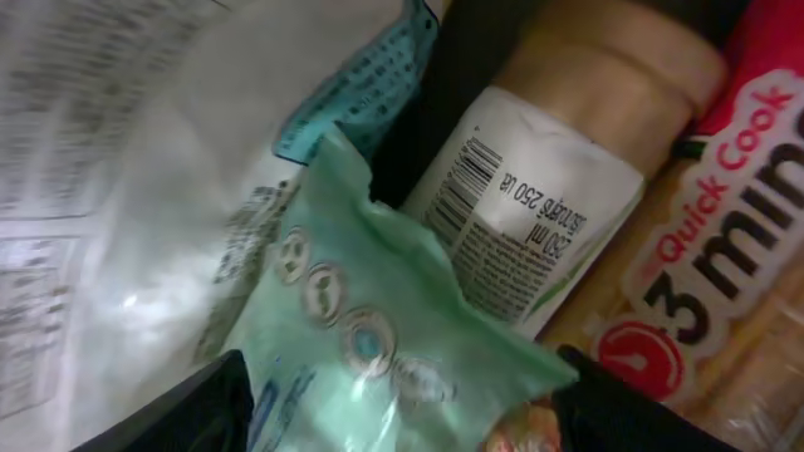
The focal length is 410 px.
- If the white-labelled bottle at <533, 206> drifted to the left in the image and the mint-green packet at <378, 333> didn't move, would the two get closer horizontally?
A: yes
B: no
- A
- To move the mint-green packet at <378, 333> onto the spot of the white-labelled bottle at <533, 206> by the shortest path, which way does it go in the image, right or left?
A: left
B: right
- B
